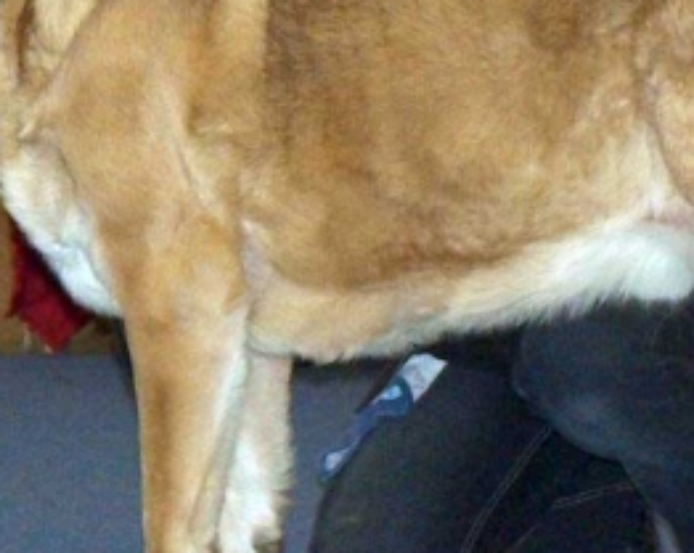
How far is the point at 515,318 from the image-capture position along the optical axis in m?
4.02

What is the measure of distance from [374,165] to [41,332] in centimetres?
317

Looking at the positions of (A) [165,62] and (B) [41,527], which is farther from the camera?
(B) [41,527]

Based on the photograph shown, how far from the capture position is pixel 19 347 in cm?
722

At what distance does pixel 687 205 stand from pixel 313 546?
1111mm

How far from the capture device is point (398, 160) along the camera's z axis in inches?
154

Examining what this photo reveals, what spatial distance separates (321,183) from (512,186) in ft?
0.96

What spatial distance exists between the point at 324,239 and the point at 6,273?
466cm

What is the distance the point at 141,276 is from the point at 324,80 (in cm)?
41

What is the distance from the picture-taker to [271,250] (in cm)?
396

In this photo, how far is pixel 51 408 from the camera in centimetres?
630

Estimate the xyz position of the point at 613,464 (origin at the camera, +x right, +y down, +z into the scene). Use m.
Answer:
(0.49, 0.34, 4.71)

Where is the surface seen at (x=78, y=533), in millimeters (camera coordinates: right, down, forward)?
(-515, 492, 4947)

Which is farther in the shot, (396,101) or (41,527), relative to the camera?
(41,527)

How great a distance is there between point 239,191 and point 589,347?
67 cm

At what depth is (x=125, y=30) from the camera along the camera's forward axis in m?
3.92

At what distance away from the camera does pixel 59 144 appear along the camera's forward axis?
3.97 metres

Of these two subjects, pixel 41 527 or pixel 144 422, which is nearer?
pixel 144 422

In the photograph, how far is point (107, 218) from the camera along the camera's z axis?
394cm

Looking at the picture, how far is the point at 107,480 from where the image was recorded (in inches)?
215

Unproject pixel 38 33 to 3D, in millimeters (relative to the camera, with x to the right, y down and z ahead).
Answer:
(-484, -382, 4017)
